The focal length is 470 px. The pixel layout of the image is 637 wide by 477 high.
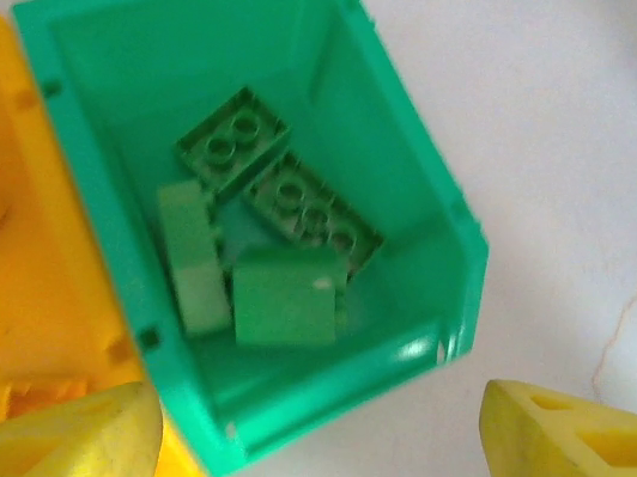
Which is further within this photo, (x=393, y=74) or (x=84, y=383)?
(x=84, y=383)

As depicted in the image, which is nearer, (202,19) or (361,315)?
(202,19)

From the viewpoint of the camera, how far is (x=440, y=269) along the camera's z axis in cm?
18.6

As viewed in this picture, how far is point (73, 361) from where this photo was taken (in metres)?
0.20

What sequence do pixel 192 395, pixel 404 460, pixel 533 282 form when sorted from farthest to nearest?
pixel 533 282, pixel 404 460, pixel 192 395

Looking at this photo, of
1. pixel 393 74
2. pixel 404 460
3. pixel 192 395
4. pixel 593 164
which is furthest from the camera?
pixel 593 164

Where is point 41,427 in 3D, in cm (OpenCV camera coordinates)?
(-4.3, 3.0, 7.3)

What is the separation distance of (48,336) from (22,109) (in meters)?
0.10

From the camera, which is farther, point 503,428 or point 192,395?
point 192,395

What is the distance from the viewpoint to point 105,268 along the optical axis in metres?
0.14

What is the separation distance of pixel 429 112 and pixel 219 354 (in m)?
0.17

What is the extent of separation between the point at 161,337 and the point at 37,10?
0.390 feet

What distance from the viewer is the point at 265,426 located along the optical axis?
17.5cm

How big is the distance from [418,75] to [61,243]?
0.21 m

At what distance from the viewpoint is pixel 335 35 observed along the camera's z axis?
0.19 m

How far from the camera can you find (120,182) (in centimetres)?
17.4

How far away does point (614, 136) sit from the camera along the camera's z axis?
0.918 feet

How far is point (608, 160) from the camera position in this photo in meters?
0.28

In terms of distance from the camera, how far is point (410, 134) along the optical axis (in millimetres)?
171

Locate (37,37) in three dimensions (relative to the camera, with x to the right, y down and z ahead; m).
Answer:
(-0.094, -0.068, 0.154)

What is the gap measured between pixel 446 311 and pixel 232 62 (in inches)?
5.88

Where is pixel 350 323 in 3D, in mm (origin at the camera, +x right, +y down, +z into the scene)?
(15, 41, 228)

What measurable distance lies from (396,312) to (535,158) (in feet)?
0.41
